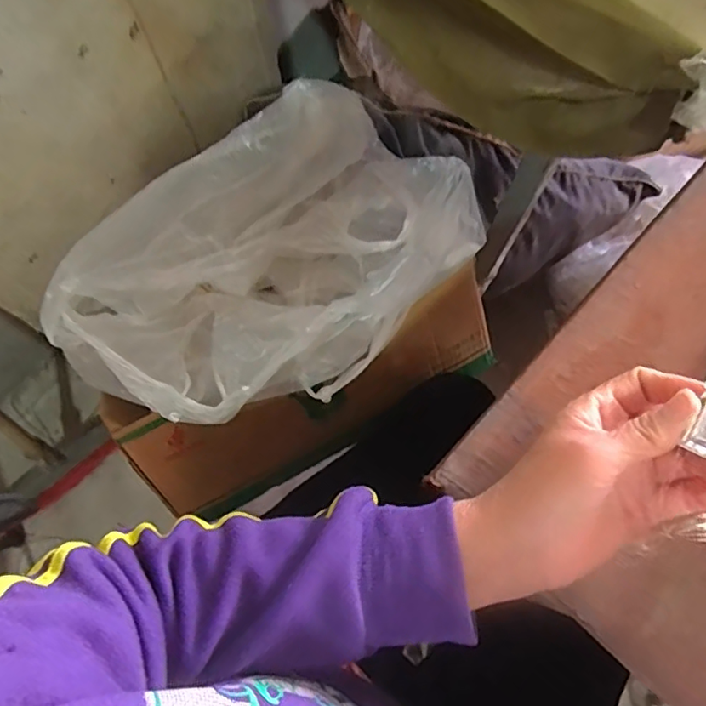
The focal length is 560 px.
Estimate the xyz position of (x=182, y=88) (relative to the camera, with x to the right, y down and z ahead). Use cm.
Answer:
(-19.9, -30.9, 64.8)

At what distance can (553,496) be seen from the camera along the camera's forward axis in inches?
10.32

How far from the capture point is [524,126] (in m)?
0.515

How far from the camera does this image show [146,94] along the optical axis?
2.014 ft

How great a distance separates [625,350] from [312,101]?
0.337m

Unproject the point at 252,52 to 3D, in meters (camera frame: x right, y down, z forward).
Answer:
(-0.127, -0.378, 0.699)

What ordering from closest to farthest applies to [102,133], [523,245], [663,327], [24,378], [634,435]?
1. [634,435]
2. [663,327]
3. [102,133]
4. [523,245]
5. [24,378]

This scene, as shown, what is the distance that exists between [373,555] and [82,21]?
536 millimetres

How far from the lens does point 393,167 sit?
0.596m

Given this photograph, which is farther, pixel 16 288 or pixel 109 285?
pixel 16 288

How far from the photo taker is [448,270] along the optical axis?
0.572m

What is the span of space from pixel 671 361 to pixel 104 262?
0.448 m

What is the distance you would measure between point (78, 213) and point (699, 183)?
2.001 ft

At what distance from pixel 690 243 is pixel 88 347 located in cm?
49.6

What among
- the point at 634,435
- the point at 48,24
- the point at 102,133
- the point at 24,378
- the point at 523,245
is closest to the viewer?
the point at 634,435

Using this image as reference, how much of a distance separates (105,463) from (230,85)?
2.351 ft

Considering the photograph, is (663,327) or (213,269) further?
(213,269)

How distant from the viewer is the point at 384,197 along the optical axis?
0.609m

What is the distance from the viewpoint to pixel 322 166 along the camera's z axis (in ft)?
1.810

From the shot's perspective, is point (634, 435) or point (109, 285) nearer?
point (634, 435)

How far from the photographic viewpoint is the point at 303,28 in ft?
3.556

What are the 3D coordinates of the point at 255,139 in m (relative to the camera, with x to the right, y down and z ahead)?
(-0.085, -0.187, 0.488)

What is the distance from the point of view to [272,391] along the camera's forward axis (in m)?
0.527
